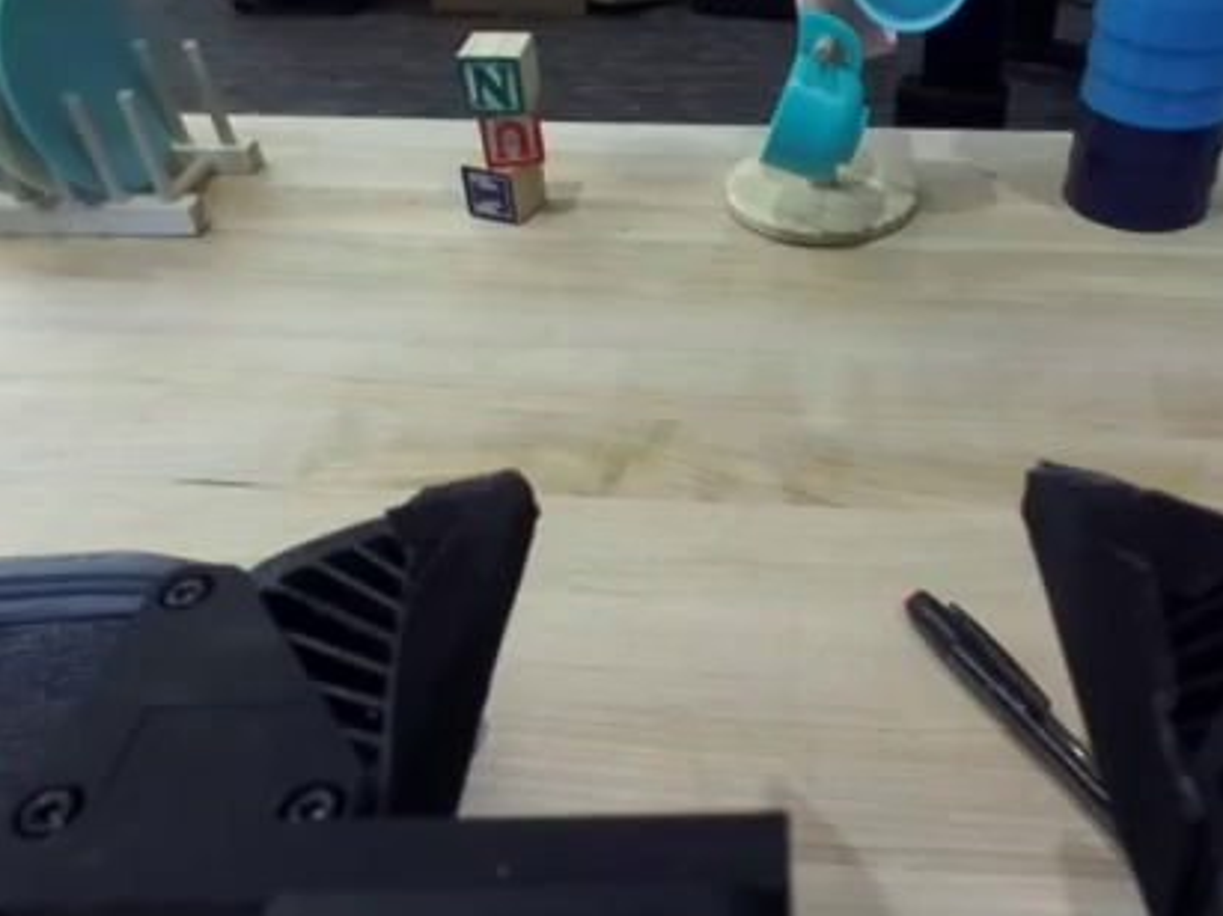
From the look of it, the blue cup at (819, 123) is 48.8 centimeters from the camera.
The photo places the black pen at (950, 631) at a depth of 34.6 centimeters.
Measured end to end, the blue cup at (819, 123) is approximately 7.1 centimeters.
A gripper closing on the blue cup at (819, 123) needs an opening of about 3.8 centimeters.
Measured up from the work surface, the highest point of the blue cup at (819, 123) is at 10.2 centimeters.
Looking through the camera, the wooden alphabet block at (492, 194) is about 54.8 centimeters away.
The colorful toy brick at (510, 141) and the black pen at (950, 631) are 33.2 centimeters apart.
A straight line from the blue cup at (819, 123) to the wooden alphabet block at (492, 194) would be 17.4 centimeters long.
